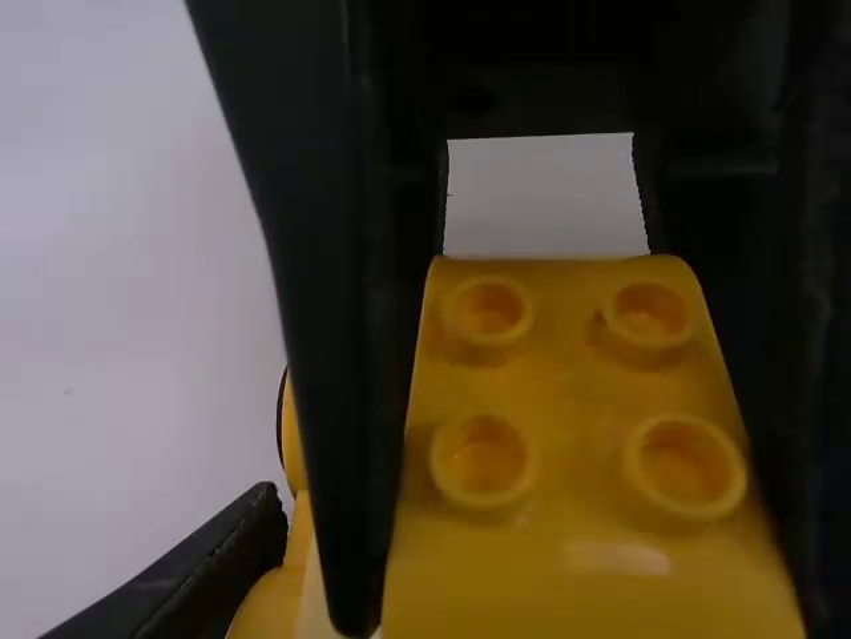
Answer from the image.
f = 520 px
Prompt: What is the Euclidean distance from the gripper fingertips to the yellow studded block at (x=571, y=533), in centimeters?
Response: I estimate 5.1 centimeters.

